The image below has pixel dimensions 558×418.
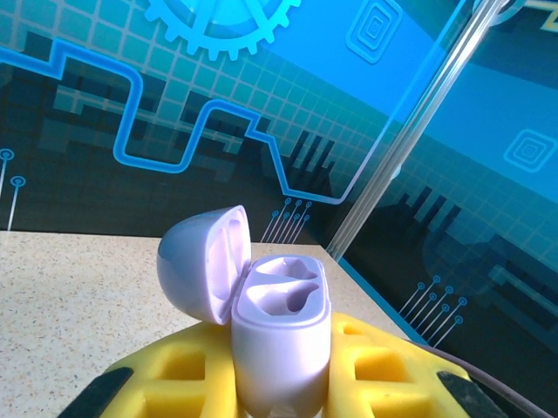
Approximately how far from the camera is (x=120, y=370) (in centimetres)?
6.2

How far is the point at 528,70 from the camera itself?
715 mm

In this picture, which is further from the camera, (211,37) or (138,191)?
(138,191)

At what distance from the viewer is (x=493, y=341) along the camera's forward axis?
712 mm

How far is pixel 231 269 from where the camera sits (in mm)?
81

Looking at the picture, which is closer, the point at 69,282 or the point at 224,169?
the point at 69,282

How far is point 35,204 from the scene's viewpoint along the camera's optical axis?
1.684 ft

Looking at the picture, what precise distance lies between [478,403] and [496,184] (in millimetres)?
822

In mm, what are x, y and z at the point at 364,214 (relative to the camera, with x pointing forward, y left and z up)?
(965, -242, -18)

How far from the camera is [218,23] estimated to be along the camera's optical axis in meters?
0.514

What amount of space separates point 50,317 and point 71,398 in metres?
0.115

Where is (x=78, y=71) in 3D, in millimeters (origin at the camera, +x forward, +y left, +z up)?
(453, 270, 184)

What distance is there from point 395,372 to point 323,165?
76.2cm

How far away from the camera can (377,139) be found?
866 millimetres

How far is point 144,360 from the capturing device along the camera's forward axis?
0.065m

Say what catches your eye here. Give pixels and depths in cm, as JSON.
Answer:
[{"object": "lavender charging case", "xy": [281, 344], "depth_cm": 6.0}]

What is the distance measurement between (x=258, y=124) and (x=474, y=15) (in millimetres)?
585

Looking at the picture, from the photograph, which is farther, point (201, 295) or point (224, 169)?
point (224, 169)
